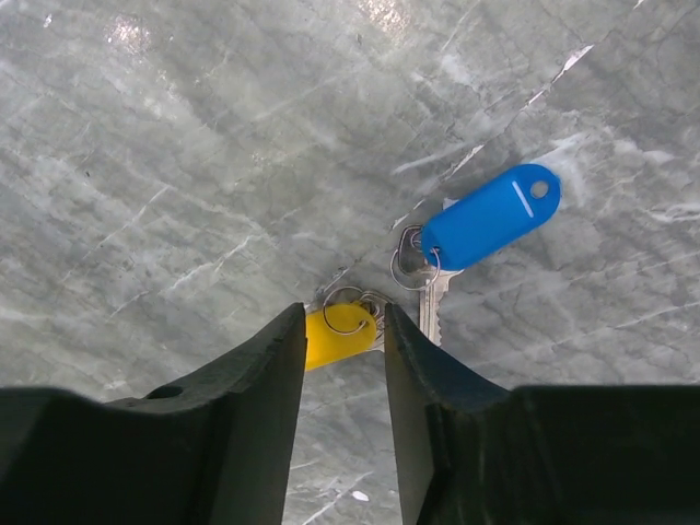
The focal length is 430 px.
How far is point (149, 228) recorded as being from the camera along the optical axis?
158 mm

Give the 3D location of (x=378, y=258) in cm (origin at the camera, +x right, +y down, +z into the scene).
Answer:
(0.8, -0.1, 15.5)

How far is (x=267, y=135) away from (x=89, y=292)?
0.099 meters

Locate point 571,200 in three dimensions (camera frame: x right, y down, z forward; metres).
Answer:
(0.071, -0.020, 0.142)

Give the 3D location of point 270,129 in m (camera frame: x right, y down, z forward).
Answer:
(-0.029, -0.043, 0.142)

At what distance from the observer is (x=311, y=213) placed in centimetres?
15.1

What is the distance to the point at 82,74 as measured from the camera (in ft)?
0.460

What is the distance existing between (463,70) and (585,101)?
1.52 inches

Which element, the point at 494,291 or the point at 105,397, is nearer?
the point at 494,291

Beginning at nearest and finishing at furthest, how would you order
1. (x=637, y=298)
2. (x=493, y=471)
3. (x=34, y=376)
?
(x=493, y=471), (x=637, y=298), (x=34, y=376)

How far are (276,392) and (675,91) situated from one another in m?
0.143

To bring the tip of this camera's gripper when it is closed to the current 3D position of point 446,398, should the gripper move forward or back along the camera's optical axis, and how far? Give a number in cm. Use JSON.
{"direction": "back", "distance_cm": 7.8}

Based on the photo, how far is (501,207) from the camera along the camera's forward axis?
14.0cm

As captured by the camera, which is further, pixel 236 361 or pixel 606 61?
pixel 606 61

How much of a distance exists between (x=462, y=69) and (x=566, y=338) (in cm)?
10.4

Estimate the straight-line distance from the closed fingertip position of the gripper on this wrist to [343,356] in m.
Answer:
0.023

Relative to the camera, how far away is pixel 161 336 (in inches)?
6.93

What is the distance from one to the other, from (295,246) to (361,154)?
41 millimetres

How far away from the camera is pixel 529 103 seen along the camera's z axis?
0.132m

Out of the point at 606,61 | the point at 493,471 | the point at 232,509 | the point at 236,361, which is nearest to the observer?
the point at 493,471

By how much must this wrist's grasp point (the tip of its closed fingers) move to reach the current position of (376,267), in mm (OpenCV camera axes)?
(12, -16, 7)

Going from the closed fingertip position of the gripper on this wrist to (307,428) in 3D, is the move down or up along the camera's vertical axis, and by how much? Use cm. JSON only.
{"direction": "down", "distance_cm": 5.5}

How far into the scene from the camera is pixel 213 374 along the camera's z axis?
0.087m

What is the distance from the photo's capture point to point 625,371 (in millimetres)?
164

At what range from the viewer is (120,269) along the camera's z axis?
0.166m

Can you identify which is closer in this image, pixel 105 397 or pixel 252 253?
pixel 252 253

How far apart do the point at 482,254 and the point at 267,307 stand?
0.083 m
